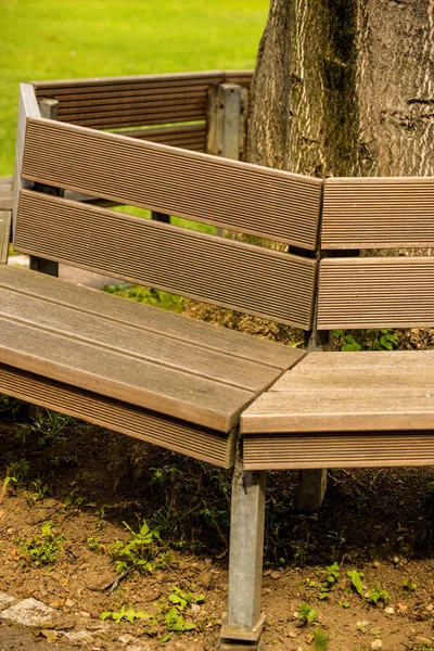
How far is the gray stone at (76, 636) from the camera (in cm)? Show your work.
Opposite edges: (63, 636), (91, 634)
True span ≈ 8.4 cm
Span in the image = sqrt((91 - 63)^2 + (636 - 634)^2) = 28 px
Focal length ≈ 2060 px
Depth = focal length * true span / span in the image = 2060 * 8.4 / 28 = 618.0 cm
